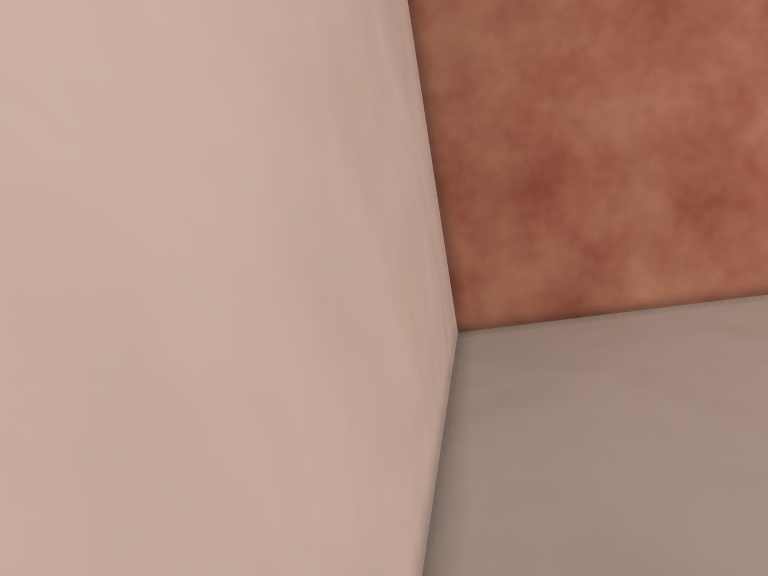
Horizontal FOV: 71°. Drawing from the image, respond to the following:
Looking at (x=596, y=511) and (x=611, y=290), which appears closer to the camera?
(x=596, y=511)

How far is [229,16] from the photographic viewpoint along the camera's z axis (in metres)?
0.241

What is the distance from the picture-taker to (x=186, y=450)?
16.4 centimetres

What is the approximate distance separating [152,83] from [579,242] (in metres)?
1.303

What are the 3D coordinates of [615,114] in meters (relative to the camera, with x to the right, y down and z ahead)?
(0.557, -0.418, 1.286)

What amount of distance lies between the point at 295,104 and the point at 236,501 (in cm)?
22.6

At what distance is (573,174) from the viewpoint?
1.323m

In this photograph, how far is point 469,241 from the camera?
139.1 centimetres

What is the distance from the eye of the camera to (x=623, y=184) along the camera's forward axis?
130.7cm

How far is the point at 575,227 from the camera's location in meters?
1.341

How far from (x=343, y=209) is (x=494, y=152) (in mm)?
1038

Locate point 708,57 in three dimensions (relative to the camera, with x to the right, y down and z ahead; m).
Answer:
(0.750, -0.533, 1.235)

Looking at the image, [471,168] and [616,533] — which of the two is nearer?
[616,533]

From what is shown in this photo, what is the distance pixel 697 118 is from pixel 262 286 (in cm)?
135.3

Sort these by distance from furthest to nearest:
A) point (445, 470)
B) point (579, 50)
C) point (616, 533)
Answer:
point (579, 50) → point (445, 470) → point (616, 533)

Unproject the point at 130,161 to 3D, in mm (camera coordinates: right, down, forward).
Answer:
(-74, -37, 156)

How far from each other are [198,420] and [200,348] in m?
0.024

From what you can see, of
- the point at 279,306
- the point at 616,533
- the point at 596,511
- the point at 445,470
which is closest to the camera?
the point at 279,306

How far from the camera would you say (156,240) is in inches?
6.44

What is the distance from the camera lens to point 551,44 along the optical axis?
4.222ft

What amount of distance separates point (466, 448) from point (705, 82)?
1.071 meters

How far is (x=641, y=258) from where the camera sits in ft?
4.351

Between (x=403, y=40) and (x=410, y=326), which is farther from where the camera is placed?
(x=403, y=40)
